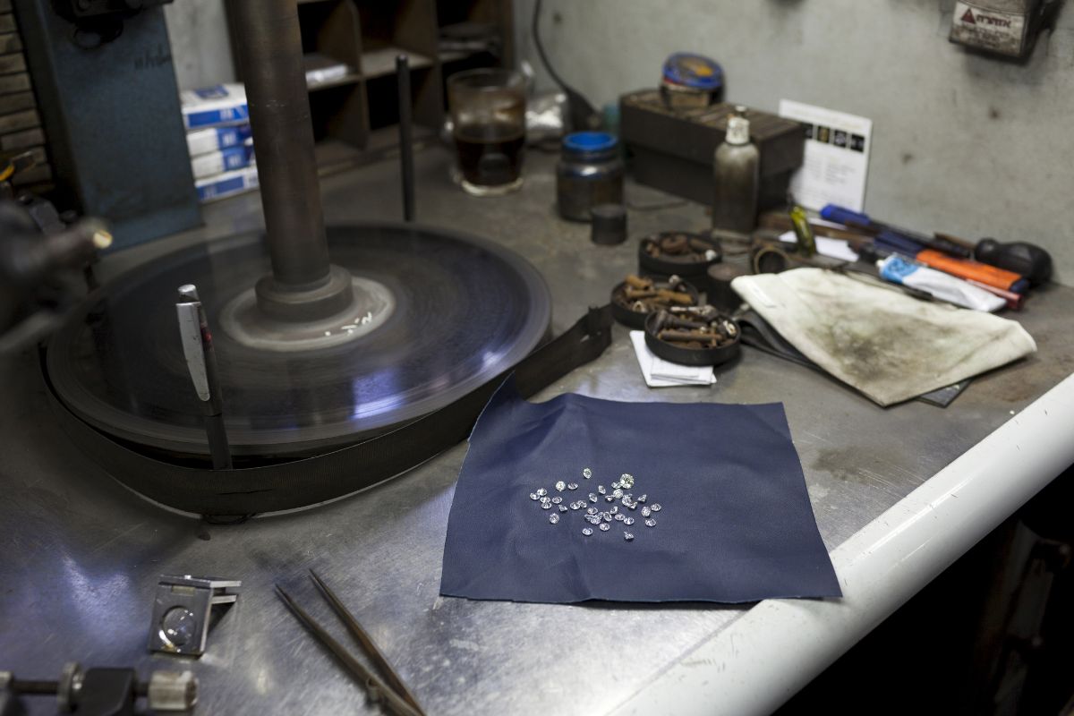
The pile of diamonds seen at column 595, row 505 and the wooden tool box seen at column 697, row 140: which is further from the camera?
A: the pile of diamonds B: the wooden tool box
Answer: B
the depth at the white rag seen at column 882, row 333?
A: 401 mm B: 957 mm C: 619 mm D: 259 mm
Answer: B
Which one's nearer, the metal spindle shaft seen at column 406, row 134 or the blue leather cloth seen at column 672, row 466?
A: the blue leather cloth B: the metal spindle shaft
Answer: A
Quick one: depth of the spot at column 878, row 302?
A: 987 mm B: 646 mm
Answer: A
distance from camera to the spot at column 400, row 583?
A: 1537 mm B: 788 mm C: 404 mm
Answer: B
